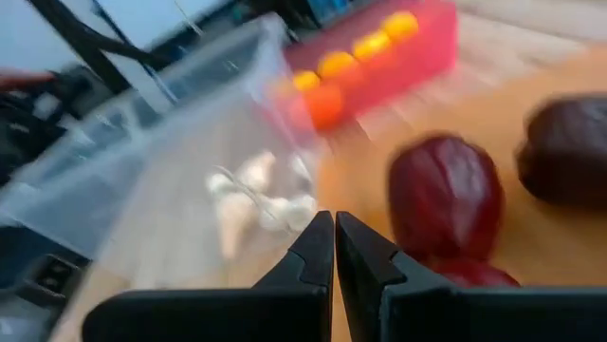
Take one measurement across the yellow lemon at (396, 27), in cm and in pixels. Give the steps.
Real size ≈ 4.5 cm
Endpoints: (386, 33), (415, 18)
Size in the image = √((415 − 386)² + (33 − 18)²) = 33 px
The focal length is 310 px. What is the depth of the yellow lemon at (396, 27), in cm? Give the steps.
Depth = focal length × real size / size in the image = 310 × 4.5 / 33 = 42.3 cm
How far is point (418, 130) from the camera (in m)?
0.313
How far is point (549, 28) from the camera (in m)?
0.339
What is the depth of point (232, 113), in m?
0.185
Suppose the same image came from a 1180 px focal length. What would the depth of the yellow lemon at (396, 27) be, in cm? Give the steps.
Depth = focal length × real size / size in the image = 1180 × 4.5 / 33 = 160.9 cm
